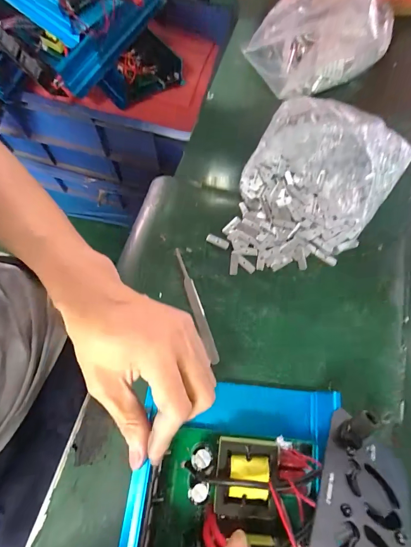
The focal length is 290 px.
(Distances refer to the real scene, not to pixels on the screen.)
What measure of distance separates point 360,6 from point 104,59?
0.492 m

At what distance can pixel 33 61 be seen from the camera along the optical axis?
0.530 meters

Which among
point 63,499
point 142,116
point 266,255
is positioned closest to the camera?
point 63,499

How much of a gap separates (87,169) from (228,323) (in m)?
0.697

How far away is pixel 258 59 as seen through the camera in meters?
0.370

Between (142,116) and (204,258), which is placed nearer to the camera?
(204,258)

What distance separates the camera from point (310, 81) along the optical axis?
393 millimetres

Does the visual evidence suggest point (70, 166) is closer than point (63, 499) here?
No

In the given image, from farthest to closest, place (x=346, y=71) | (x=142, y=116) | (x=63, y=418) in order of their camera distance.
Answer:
(x=142, y=116) > (x=346, y=71) > (x=63, y=418)

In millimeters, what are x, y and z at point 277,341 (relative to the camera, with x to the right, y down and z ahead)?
(71, 67, 281)

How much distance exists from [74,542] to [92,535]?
0.014 metres

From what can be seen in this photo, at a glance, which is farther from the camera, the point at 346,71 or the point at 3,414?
the point at 346,71

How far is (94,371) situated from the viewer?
0.639ft

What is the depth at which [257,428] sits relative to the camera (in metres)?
0.239

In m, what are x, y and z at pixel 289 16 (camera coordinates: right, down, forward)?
(0.097, -0.290, 0.346)

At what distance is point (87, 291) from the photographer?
22.6 cm

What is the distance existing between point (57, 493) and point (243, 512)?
0.154 metres

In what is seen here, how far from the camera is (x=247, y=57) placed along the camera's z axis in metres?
0.375

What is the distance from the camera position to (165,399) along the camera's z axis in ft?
0.609

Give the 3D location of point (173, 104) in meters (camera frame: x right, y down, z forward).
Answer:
(-0.063, -0.346, 0.629)

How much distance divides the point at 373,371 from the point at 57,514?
298 mm

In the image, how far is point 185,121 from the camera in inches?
24.61

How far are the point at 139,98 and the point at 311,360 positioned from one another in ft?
2.049
